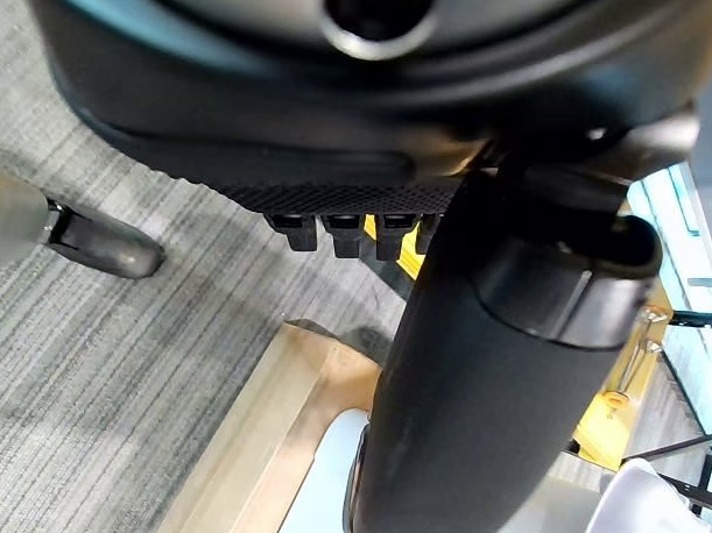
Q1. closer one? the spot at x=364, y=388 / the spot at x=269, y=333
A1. the spot at x=364, y=388

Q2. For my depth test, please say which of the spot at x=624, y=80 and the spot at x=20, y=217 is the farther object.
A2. the spot at x=20, y=217

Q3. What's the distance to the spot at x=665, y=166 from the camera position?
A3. 2.0 in

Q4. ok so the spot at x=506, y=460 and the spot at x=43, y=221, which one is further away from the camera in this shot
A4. the spot at x=43, y=221

